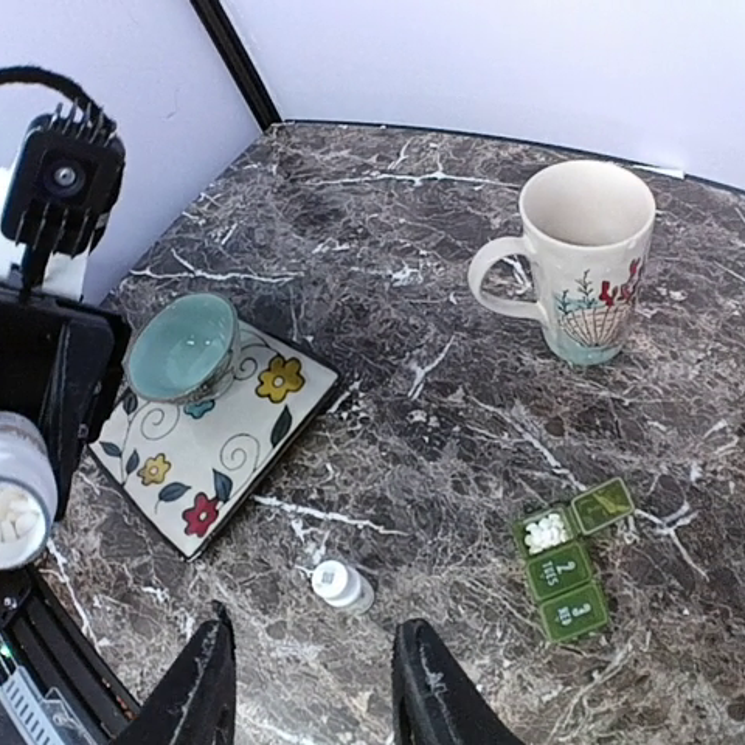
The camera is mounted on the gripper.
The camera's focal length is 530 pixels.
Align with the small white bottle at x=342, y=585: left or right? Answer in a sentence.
I'm going with right.

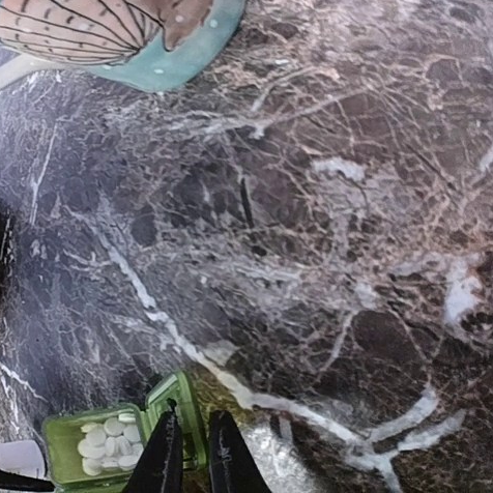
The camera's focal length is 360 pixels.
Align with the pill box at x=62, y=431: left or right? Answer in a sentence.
I'm going with left.

